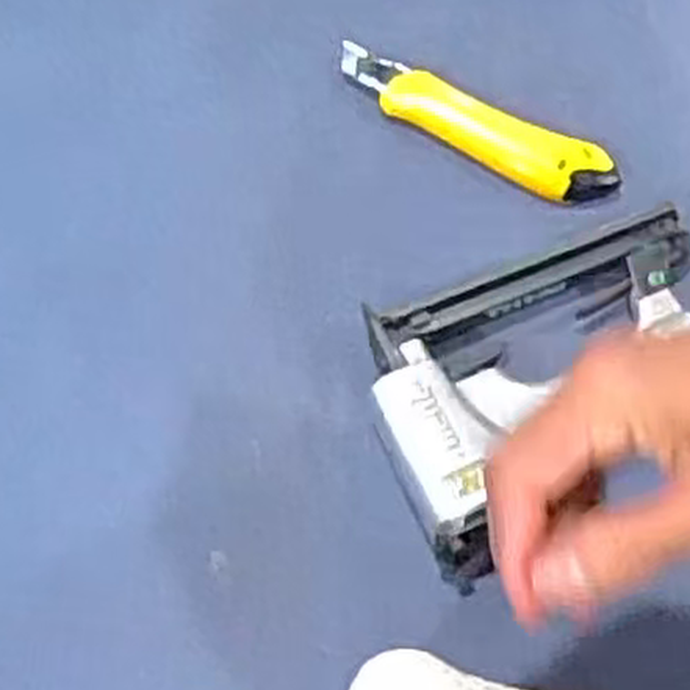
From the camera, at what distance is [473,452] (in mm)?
522

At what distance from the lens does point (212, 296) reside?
0.59 metres

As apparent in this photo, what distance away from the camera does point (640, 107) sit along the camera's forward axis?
25.13 inches

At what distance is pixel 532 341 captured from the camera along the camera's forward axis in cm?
57.7

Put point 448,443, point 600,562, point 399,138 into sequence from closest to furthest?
point 600,562
point 448,443
point 399,138

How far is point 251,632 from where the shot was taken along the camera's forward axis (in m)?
0.53

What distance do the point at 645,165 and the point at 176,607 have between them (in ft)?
1.13

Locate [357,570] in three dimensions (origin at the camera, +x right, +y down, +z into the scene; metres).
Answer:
(0.006, 0.108, 0.538)

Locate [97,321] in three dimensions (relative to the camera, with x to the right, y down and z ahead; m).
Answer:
(-0.129, -0.012, 0.585)

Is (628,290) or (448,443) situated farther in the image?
(628,290)

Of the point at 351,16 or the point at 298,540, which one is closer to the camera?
the point at 298,540

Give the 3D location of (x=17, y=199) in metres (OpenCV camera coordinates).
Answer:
(-0.176, -0.078, 0.604)

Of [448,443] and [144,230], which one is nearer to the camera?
[448,443]

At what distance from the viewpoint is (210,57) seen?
2.139ft

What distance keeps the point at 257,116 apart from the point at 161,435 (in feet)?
0.64

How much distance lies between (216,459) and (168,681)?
4.28 inches

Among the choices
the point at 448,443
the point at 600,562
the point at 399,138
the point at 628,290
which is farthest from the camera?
the point at 399,138

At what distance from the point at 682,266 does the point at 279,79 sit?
0.824ft

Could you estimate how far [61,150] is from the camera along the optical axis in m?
0.61

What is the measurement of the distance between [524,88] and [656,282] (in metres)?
0.14

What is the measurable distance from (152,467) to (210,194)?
0.507ft

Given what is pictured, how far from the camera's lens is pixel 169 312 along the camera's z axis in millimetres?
590

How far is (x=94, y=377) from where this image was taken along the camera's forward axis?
1.885 ft
